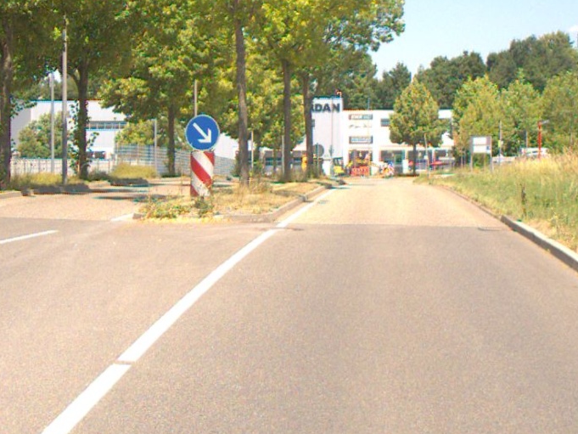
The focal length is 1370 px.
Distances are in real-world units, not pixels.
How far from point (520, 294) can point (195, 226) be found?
9258mm

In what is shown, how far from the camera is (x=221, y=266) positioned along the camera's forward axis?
1443cm

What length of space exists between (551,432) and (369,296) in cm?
533

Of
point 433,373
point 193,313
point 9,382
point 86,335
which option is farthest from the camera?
point 193,313

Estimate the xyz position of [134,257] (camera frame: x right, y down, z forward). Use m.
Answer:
(-1.71, 0.43, 15.22)

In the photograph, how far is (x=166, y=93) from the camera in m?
58.6

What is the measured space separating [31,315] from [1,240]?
7193 mm

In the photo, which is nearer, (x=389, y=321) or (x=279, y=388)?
(x=279, y=388)

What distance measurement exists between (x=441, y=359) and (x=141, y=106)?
5187 cm

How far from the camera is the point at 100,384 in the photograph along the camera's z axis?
7.80 meters

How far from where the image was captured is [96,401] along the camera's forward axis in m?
7.42

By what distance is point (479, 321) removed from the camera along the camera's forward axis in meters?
11.3

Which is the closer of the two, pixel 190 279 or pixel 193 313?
pixel 193 313

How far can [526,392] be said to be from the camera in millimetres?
8296

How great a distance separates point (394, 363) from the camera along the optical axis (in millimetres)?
9097

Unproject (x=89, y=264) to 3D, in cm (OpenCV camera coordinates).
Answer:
(-209, 48, 1432)

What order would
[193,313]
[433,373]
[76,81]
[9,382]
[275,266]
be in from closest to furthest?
[9,382] → [433,373] → [193,313] → [275,266] → [76,81]

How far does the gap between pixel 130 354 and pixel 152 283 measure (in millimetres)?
3838

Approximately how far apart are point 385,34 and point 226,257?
143 feet

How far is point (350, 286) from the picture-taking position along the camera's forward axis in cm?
1329

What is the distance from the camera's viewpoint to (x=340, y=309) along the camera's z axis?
11.6 m

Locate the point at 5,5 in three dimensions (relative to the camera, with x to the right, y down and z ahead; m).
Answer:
(-6.42, -4.55, 30.45)
